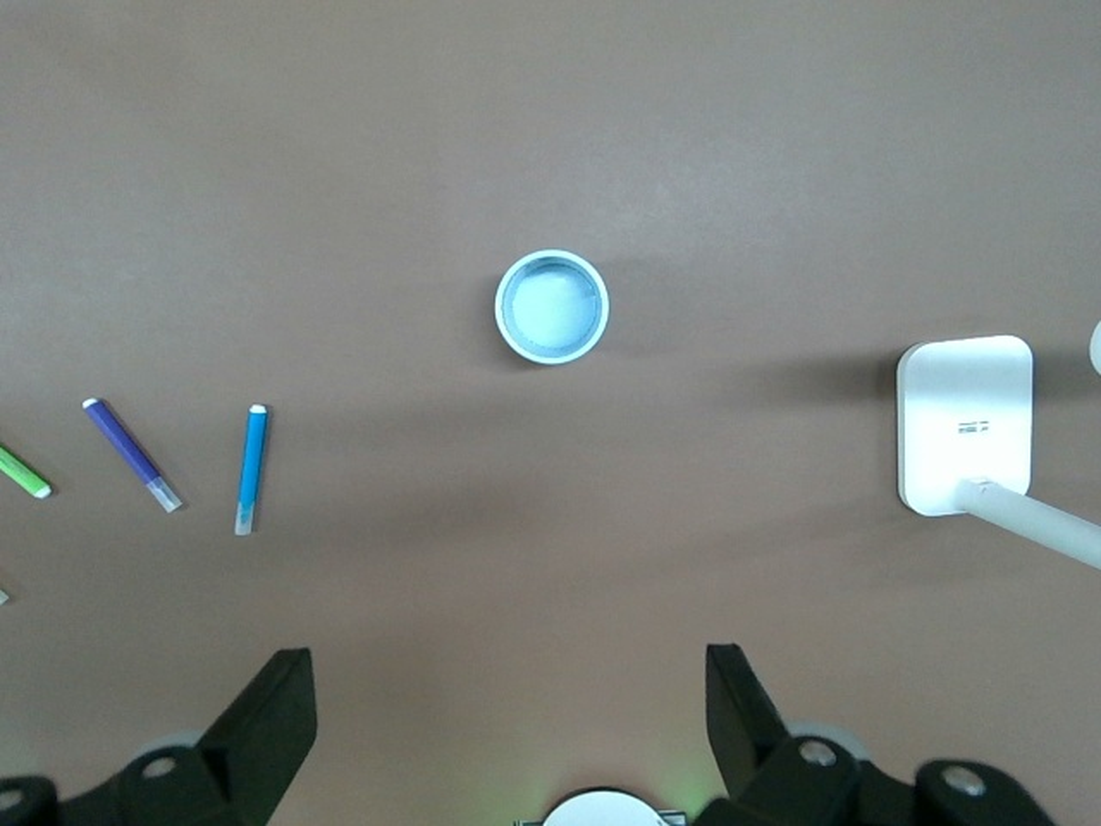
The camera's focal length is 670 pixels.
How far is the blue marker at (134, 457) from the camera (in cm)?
63.6
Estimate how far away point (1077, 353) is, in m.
0.623
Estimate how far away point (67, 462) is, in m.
0.661
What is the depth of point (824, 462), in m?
0.648
